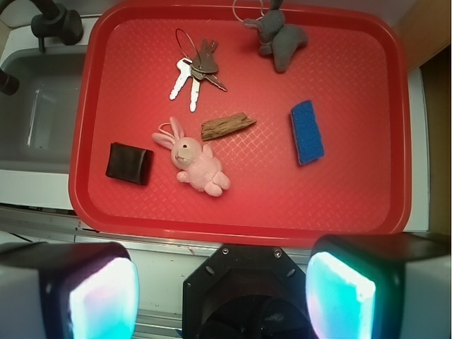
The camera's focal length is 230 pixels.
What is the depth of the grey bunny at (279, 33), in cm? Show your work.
Real span ~ 4.9 cm
Endpoints: (259, 48), (293, 24)
Span in pixels = sqrt((293 - 259)**2 + (48 - 24)**2) = 42 px
Depth = focal length * real span / span in pixels = 230 * 4.9 / 42 = 26.8 cm
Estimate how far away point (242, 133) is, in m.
0.290
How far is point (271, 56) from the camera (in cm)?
29.9
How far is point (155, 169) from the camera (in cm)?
28.7
